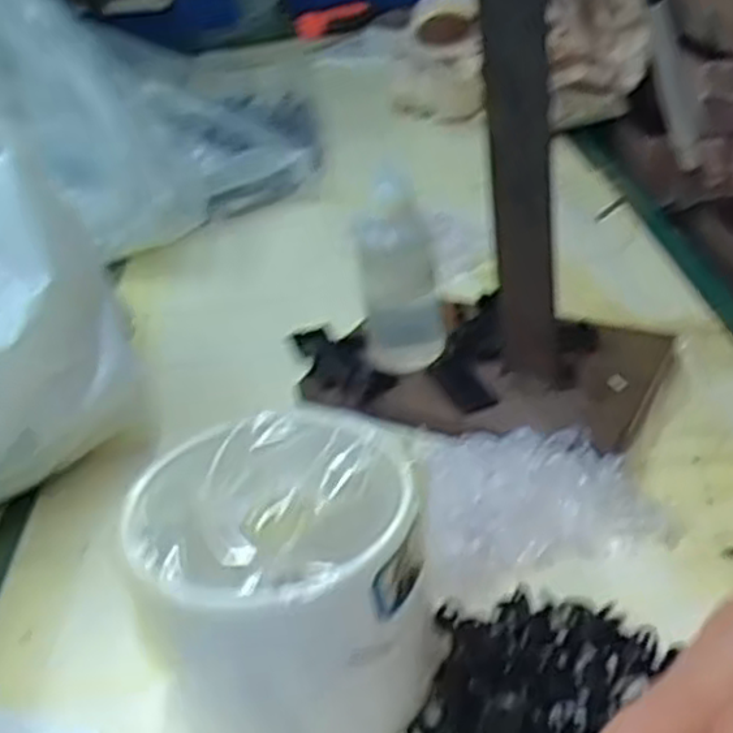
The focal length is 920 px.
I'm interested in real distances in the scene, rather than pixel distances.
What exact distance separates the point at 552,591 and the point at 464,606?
0.098 feet

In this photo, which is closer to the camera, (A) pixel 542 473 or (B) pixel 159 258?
(A) pixel 542 473

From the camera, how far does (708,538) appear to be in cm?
32.9

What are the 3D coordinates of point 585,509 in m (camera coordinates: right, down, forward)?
(0.080, 0.053, 0.338)

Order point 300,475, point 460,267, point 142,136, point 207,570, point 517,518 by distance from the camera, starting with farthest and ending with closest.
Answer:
point 142,136 → point 460,267 → point 517,518 → point 300,475 → point 207,570

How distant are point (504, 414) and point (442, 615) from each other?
0.363ft

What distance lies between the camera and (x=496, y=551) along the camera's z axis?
32.4cm

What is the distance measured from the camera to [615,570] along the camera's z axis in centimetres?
31.8

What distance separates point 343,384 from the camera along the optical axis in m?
0.414

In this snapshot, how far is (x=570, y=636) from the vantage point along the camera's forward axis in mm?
292

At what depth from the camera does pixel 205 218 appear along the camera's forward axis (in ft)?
2.048

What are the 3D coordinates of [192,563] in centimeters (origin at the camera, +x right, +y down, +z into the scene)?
(-4.7, 5.2, 24.5)

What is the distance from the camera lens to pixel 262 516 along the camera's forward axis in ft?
0.871

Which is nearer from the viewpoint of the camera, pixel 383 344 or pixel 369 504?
pixel 369 504

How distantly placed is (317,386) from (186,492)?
162 millimetres

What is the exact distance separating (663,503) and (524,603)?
7.5 centimetres

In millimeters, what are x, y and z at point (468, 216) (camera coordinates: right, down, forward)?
(65, -96, 591)

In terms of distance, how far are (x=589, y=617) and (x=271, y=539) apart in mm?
110

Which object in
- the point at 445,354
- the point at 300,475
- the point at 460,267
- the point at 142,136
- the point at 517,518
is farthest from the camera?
the point at 142,136

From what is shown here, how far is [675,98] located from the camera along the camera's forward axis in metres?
0.354

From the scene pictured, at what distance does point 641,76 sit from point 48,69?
0.432 m

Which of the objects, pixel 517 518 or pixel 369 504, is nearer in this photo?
pixel 369 504

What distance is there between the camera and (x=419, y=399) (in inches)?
15.98
